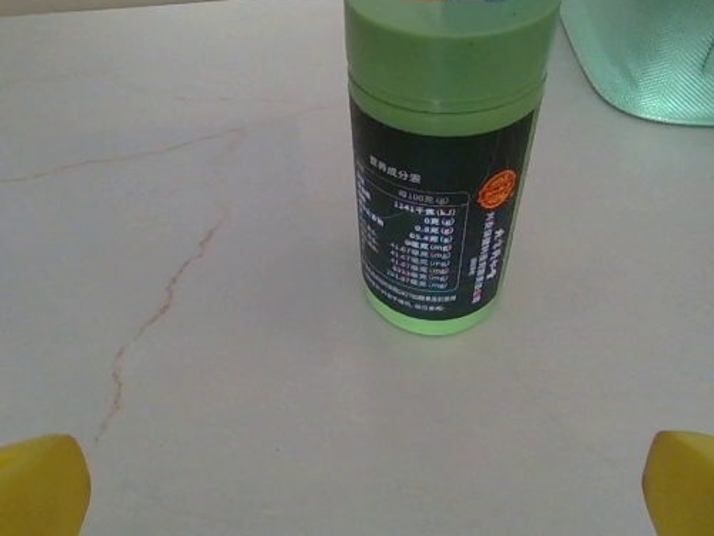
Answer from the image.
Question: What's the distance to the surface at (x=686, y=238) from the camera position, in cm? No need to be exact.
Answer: ~21 cm

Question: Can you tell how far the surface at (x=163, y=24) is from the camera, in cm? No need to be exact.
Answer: ~36 cm

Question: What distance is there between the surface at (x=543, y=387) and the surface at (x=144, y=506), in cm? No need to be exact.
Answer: ~12 cm

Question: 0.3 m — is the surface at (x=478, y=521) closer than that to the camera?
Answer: Yes

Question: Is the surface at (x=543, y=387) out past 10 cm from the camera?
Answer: Yes

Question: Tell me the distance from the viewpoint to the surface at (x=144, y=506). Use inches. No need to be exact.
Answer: ~6 in

